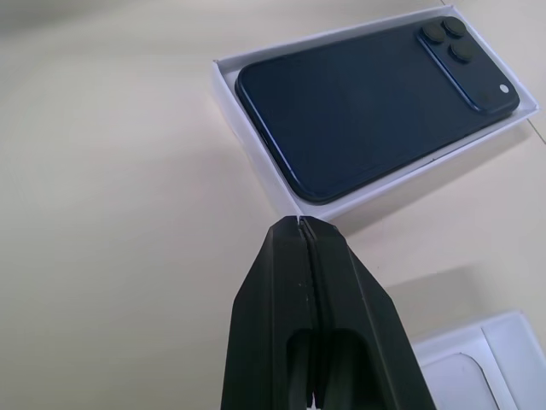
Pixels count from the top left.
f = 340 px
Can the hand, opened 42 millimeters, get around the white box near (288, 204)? nope
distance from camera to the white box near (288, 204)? approximately 139 millimeters
